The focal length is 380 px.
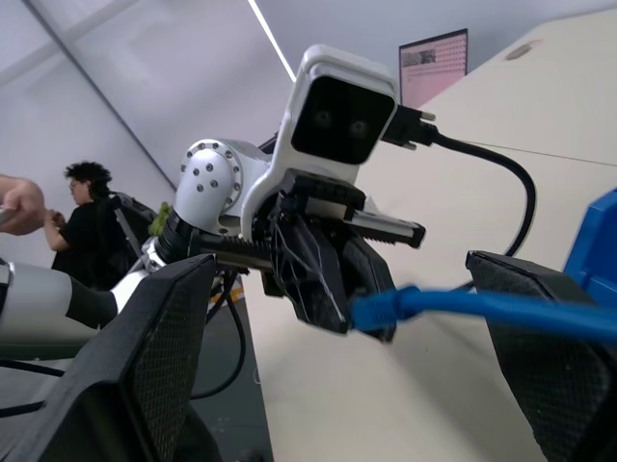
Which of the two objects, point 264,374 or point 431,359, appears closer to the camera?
point 431,359

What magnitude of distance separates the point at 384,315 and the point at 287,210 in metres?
0.086

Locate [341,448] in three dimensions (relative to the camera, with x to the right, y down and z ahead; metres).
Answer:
(0.027, 0.152, 0.266)

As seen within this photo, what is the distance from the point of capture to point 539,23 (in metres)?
0.754

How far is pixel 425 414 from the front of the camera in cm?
25.2

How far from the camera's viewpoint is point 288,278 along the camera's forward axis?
0.142 m

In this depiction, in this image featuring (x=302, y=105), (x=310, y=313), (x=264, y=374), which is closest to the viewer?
(x=310, y=313)

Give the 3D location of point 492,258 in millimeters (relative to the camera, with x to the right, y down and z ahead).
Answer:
(45, 6, 91)

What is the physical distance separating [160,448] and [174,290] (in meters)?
0.028

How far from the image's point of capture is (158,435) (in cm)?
6.5

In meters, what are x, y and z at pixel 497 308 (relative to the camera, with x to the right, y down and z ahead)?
(0.032, 0.012, 0.062)

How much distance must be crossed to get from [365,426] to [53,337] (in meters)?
0.251

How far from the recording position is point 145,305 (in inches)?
2.74

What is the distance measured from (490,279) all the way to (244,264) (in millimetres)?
115

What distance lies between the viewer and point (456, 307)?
2.85 inches

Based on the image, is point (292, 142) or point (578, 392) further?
point (292, 142)

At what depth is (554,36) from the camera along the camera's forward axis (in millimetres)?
659

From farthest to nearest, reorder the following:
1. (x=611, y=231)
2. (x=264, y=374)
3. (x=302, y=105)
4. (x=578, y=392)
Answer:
(x=264, y=374) → (x=611, y=231) → (x=302, y=105) → (x=578, y=392)

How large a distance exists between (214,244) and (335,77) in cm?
8.8

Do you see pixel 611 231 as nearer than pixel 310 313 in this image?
No

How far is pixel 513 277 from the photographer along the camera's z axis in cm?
8.1

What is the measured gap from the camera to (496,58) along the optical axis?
0.729 meters
